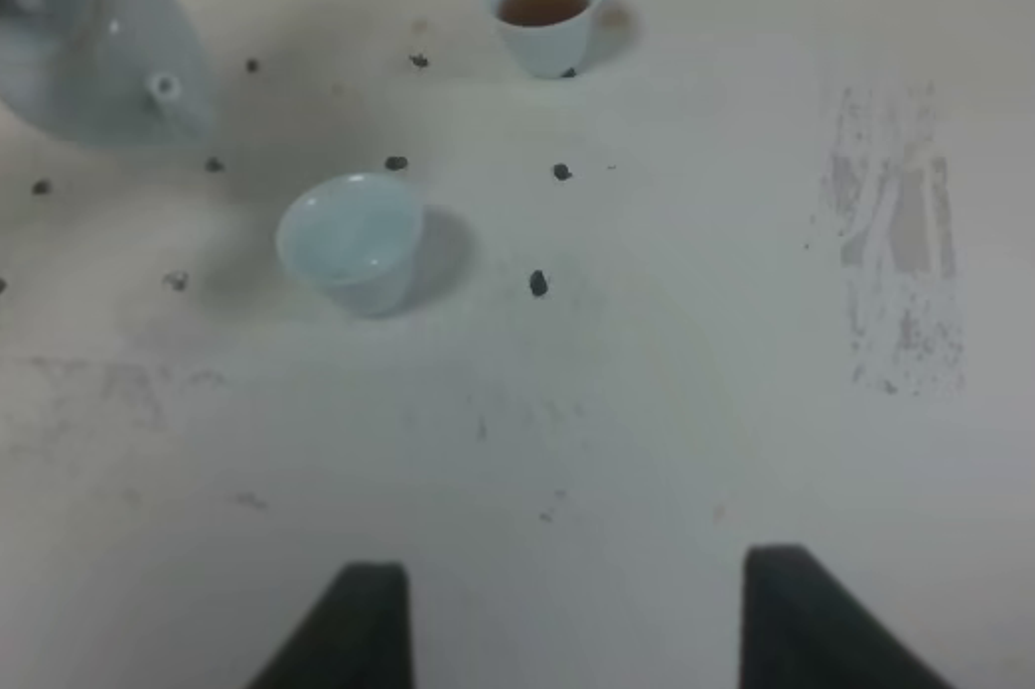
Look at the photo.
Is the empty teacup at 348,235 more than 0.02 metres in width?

yes

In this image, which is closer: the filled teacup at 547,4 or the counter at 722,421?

the counter

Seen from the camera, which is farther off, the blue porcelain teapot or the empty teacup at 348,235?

the empty teacup

